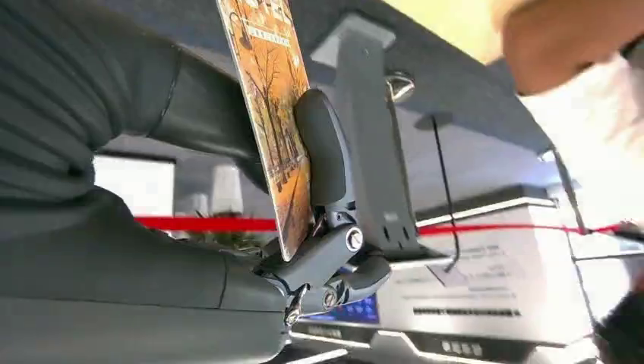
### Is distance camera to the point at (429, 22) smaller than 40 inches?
Yes.

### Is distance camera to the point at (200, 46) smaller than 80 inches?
Yes.

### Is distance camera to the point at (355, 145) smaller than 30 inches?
No.

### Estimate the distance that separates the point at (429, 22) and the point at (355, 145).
About 30.3 inches.

